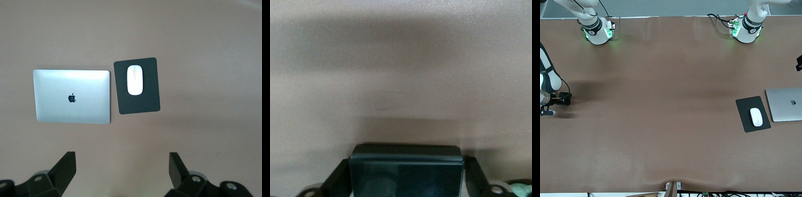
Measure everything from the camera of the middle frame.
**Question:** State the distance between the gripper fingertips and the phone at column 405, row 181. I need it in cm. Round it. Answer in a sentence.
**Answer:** The distance from the fingertips to the phone at column 405, row 181 is 3 cm.

